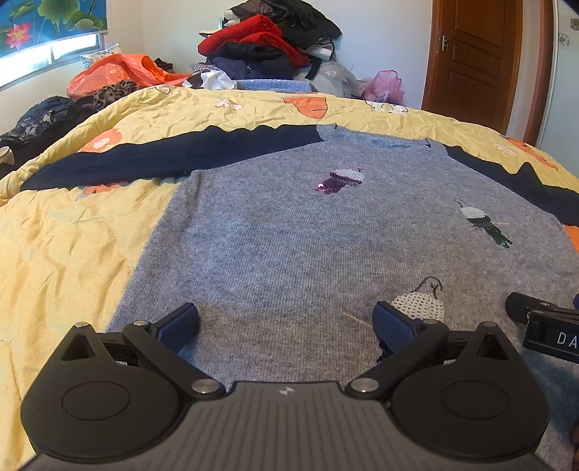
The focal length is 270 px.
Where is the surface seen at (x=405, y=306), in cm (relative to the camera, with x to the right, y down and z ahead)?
(7.1, 3.9, 14.8)

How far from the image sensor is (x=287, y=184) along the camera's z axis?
0.833ft

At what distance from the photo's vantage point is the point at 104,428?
0.036 metres

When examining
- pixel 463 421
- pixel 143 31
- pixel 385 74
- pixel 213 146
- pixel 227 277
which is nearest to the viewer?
pixel 463 421

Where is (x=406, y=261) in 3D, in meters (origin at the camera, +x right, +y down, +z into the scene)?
(0.084, 0.014, 0.176)

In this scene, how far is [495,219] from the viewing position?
21.9 centimetres

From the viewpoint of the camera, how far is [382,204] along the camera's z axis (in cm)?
22.8

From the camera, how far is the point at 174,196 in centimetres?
22.0

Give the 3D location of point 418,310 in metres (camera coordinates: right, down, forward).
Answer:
(0.079, 0.041, 0.144)

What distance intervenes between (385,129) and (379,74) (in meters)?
1.664

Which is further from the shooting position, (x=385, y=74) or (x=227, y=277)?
(x=385, y=74)

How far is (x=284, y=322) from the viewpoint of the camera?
14.1cm

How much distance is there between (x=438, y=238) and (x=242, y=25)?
1.701 metres

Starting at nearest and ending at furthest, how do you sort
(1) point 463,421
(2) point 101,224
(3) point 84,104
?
(1) point 463,421, (2) point 101,224, (3) point 84,104

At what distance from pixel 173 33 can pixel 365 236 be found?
2842 millimetres

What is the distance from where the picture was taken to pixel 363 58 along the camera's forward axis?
1798mm

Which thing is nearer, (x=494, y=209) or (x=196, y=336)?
(x=196, y=336)

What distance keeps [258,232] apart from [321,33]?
2.026m

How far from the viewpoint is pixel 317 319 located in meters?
0.143

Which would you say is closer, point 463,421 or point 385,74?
point 463,421

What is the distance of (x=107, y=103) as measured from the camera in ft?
1.770

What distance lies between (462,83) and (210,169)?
2.426 meters

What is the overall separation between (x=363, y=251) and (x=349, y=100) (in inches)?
19.77
